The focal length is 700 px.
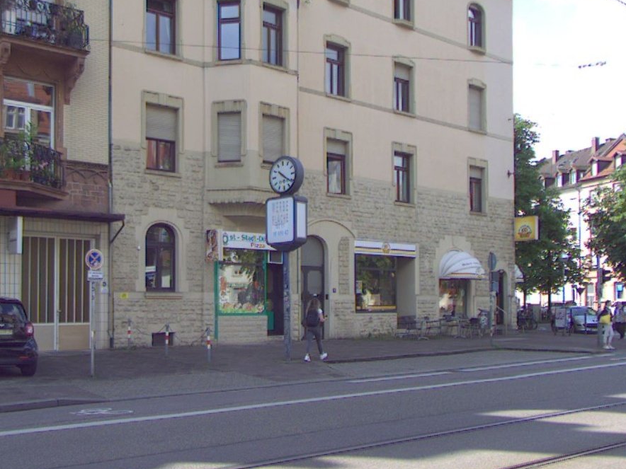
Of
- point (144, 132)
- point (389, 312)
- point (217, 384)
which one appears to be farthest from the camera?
point (389, 312)

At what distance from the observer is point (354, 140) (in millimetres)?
27221

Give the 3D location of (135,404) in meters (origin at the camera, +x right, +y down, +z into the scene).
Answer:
(-2.71, 2.51, 10.32)

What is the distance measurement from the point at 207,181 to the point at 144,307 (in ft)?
14.4

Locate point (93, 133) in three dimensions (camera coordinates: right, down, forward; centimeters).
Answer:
(-619, -278, 1919)

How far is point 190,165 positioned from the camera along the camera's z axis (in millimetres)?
21507

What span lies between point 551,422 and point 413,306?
2016 cm

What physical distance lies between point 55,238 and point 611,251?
39124mm

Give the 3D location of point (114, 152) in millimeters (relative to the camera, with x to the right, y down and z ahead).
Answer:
(-5715, -2311, 19662)

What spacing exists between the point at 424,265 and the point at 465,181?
509cm

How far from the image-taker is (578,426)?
892cm

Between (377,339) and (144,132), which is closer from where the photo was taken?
(144,132)

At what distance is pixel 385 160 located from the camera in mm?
28450

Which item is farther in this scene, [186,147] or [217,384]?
[186,147]

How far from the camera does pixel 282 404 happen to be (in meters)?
10.2

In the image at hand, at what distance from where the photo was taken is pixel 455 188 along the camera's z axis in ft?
104

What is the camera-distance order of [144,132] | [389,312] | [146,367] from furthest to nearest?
[389,312] → [144,132] → [146,367]

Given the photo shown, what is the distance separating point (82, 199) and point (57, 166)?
1.10 metres

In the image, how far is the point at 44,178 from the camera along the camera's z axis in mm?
17490

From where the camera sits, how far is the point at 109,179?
19.5 metres

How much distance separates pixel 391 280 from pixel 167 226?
411 inches

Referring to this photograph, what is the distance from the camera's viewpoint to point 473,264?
30.3 metres

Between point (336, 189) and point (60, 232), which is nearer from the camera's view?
point (60, 232)
